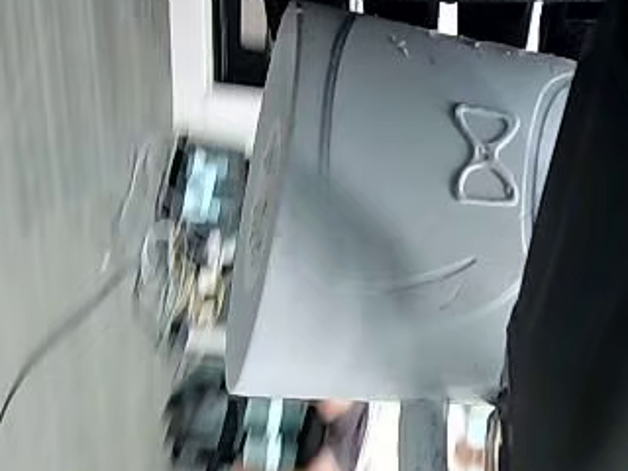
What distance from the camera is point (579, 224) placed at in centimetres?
5.2

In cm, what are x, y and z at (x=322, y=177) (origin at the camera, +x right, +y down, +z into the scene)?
(0.1, -0.9, 8.6)

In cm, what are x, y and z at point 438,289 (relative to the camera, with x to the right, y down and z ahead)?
(1.9, 0.8, 8.8)

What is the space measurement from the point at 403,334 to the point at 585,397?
0.123 feet

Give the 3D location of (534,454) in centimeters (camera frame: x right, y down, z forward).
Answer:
(2.4, 2.4, 6.3)

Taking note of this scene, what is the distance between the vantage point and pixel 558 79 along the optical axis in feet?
0.275

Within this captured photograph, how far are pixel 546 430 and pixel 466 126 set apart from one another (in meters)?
0.045

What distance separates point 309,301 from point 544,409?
0.040 meters

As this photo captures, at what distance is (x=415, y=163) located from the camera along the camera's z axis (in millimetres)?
86

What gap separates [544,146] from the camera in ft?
0.277

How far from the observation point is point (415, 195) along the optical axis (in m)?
0.086

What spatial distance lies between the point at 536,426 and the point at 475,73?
0.051 metres

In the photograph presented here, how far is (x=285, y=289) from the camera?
3.54 inches

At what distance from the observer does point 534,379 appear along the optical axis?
6.1 centimetres

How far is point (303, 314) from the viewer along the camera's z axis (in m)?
0.091

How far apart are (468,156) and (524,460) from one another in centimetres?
4.3

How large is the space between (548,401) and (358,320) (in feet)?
0.117

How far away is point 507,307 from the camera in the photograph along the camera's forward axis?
0.281 ft
